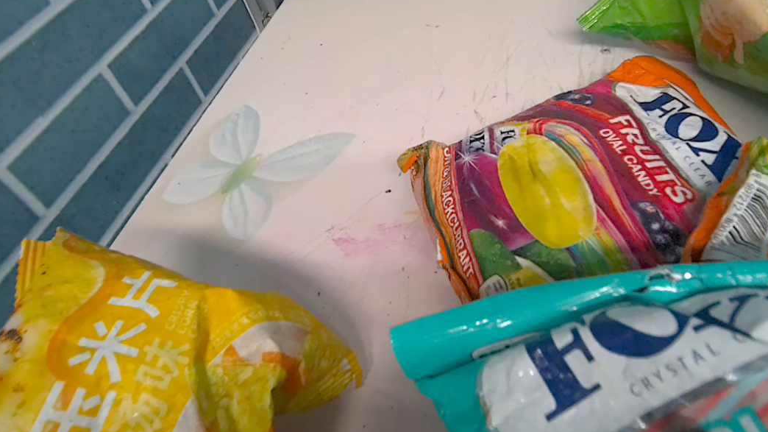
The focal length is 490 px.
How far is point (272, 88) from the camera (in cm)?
34.3
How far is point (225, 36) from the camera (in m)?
0.446
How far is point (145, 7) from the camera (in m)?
0.365
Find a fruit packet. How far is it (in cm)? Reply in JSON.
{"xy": [574, 190], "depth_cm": 18.1}
